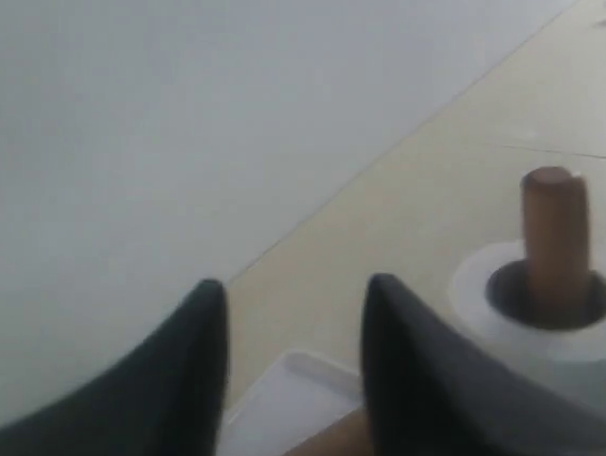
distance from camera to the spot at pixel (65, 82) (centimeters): 53
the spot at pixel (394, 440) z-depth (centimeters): 10
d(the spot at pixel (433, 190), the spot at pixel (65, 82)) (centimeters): 54
